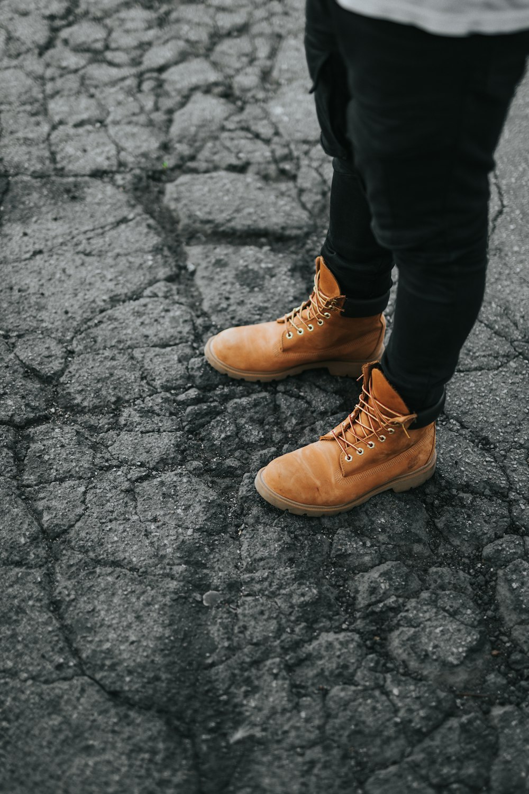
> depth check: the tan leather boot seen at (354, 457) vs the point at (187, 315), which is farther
The point at (187, 315).
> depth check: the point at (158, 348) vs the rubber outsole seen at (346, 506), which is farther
The point at (158, 348).
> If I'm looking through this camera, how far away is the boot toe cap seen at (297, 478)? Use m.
1.54 metres from the camera.
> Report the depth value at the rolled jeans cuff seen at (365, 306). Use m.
That's 1.64 metres.
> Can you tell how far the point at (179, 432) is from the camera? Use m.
I'd say 1.68 metres.
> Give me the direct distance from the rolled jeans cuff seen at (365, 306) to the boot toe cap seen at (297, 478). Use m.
That's roughly 0.33 metres.
